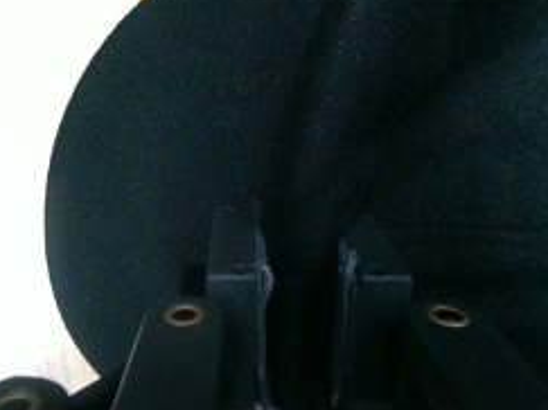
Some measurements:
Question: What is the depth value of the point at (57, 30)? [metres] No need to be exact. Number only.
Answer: 0.35

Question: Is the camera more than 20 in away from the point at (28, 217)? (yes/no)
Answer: no

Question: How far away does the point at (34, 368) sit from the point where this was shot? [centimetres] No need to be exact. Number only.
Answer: 34

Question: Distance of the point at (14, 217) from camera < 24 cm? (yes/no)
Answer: no

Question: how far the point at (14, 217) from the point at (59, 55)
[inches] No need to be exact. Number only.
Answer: 5

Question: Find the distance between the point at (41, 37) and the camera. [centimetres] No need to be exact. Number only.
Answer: 35

